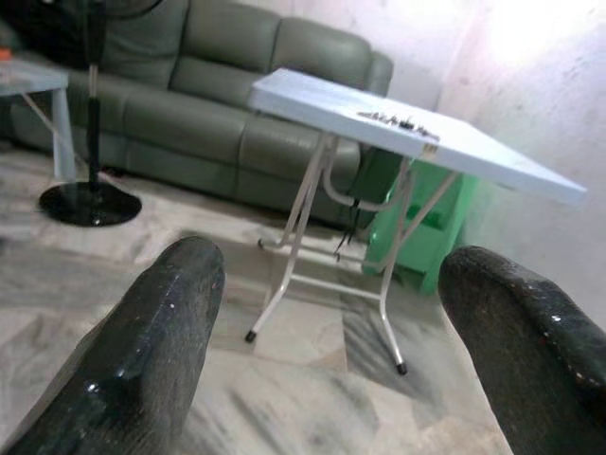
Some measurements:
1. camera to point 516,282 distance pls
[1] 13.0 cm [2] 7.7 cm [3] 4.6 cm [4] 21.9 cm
2
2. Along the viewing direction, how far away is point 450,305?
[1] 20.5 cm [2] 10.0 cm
2
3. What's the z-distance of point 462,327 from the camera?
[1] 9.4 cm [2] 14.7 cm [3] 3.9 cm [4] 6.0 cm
1
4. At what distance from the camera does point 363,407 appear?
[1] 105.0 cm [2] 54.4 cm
1
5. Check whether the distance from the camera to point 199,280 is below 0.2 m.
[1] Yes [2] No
1
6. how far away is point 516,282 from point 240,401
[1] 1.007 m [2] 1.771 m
1
